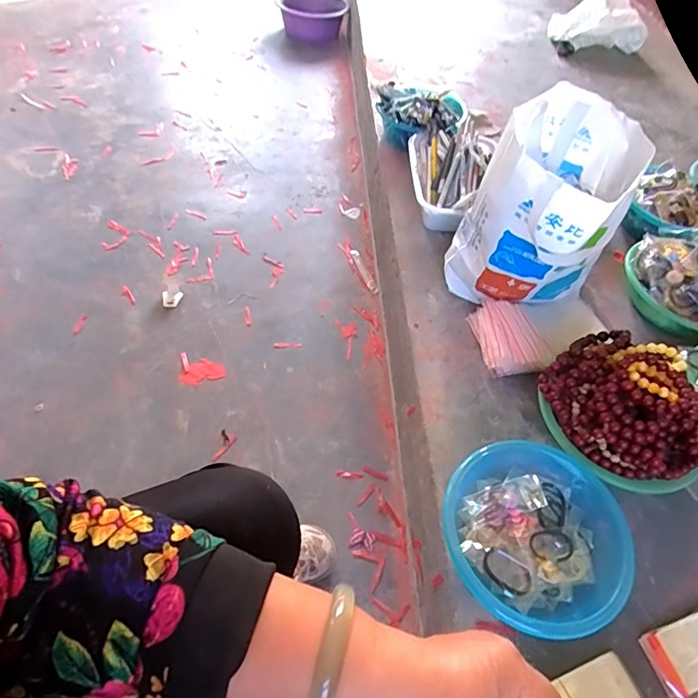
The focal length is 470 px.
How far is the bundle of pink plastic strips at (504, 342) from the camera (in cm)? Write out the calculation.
Opposite edges: (493, 299), (523, 373)
Actual size ≈ 13.5 cm
Size in pixels = √((523 - 493)² + (373 - 299)²) = 80 px
Distance = focal length · actual size / size in pixels = 470 · 13.5 / 80 = 79.3 cm
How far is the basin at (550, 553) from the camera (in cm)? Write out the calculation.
Opposite edges: (538, 443), (538, 639)
Actual size ≈ 25.3 cm
Size in pixels = 639 - 443 = 196 px
Distance = focal length · actual size / size in pixels = 470 · 25.3 / 196 = 60.7 cm
